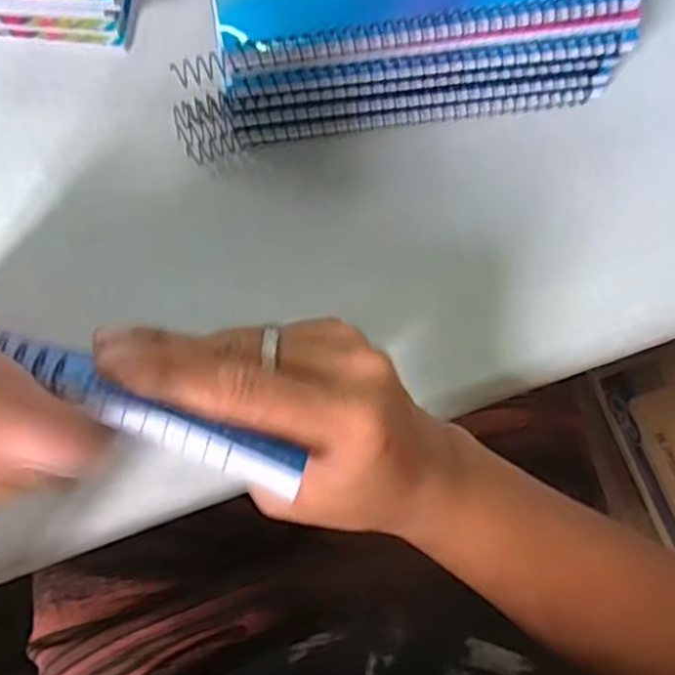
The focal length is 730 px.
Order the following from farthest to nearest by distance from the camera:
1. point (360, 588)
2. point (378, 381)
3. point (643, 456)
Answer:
1. point (643, 456)
2. point (360, 588)
3. point (378, 381)

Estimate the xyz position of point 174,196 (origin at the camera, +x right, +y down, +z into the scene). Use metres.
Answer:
(-0.085, -0.074, 0.371)

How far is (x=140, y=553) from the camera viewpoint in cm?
44.5

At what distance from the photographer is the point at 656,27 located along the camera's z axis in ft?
1.364

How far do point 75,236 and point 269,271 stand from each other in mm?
101

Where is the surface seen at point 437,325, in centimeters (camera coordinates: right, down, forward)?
(4.9, -0.7, 37.4)

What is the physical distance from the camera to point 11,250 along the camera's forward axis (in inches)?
14.01

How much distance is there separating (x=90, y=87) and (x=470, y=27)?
0.199m

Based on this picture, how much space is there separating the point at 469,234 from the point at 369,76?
9.3 centimetres

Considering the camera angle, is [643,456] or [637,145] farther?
[643,456]

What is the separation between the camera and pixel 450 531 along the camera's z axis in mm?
277

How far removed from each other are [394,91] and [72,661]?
1.206 feet

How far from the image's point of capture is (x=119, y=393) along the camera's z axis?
20.6 centimetres

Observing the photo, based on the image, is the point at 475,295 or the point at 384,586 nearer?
the point at 475,295

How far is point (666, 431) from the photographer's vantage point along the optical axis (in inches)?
34.82

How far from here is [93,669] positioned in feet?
1.385

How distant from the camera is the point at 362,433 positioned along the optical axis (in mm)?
219

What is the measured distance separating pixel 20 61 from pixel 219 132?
11.9 centimetres

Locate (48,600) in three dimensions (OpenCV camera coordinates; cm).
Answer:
(-18.1, 16.3, 45.0)

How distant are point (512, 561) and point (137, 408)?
15.4 cm

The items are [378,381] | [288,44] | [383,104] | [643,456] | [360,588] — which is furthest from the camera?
[643,456]

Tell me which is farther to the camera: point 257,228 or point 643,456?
point 643,456

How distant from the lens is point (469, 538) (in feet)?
0.911
